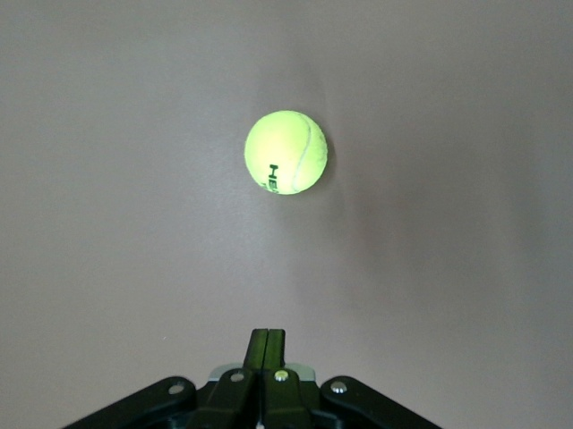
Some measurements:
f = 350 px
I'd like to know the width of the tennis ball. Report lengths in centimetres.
6.3
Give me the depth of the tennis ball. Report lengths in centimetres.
25.2
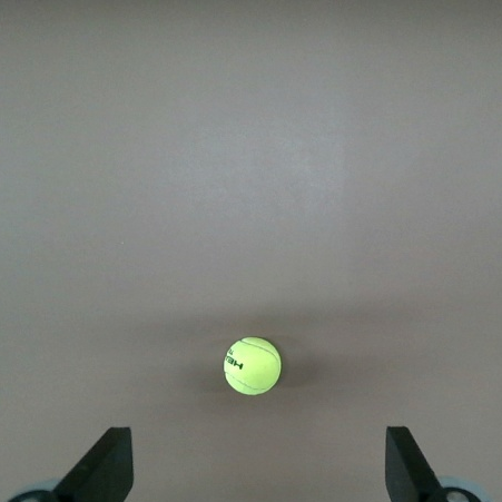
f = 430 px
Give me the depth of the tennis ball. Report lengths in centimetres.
47.5
